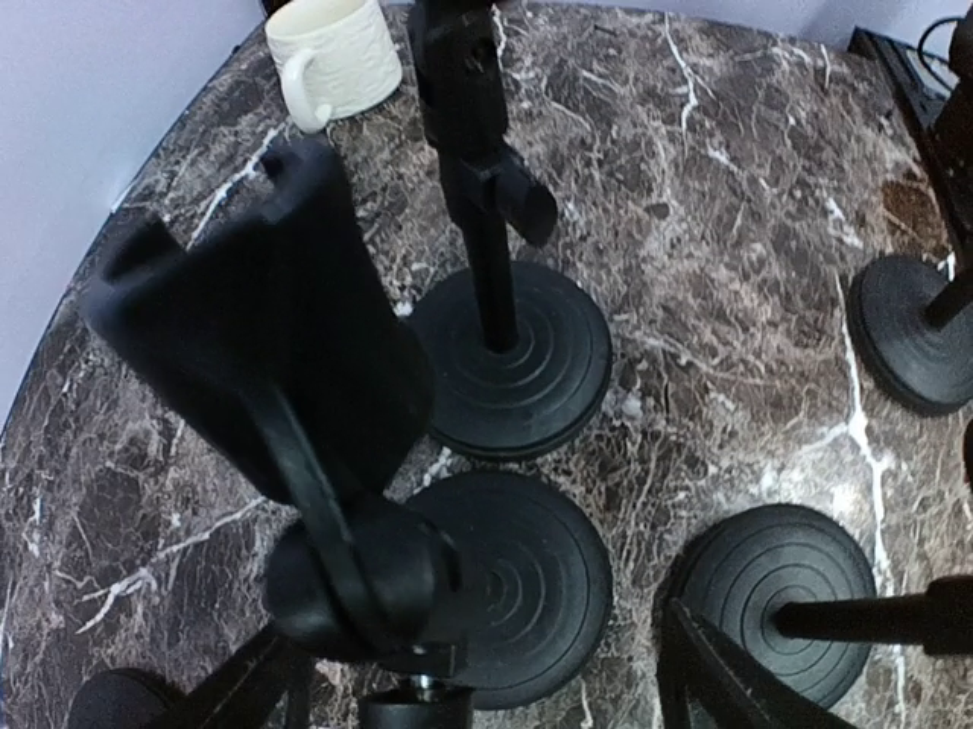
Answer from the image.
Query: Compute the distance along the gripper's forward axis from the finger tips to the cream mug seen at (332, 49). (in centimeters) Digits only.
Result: 33.1
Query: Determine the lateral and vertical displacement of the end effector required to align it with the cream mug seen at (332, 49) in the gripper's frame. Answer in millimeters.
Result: left 109, then up 169
